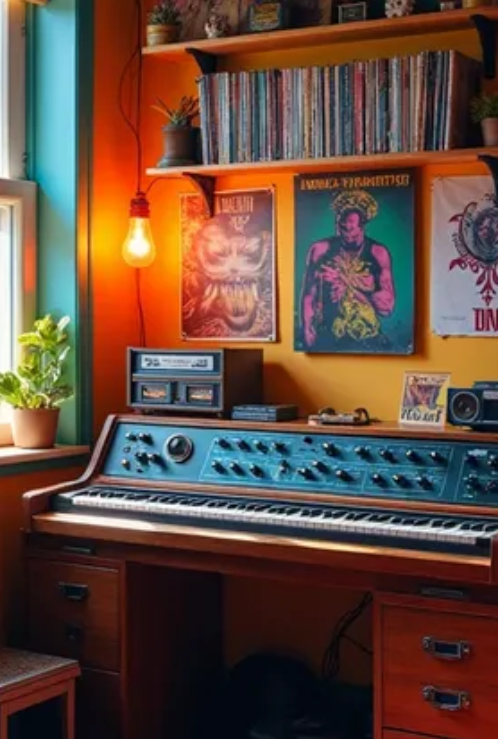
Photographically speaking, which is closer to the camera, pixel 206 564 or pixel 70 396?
pixel 206 564

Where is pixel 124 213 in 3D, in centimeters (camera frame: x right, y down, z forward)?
(-42, -53, 465)

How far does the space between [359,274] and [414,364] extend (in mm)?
334

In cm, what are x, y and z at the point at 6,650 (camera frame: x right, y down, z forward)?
(-70, 81, 388)

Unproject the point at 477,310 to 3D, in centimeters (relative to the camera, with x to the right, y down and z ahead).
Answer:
(67, -17, 406)

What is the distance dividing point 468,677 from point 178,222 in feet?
6.43

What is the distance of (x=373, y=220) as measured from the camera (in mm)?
4238

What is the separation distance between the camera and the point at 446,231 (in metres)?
4.11

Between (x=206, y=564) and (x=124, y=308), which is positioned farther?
(x=124, y=308)

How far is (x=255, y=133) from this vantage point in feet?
14.0

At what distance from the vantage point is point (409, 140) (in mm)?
3976

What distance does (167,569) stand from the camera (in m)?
4.10

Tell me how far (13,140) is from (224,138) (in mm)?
688

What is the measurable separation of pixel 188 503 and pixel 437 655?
0.84 metres

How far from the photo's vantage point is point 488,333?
13.3ft

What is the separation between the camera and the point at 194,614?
14.0ft

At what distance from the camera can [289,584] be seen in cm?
439

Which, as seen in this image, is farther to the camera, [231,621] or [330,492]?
[231,621]

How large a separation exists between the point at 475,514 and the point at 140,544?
0.94m

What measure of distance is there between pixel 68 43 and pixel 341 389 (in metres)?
1.40

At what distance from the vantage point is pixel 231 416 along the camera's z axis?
4.12 m
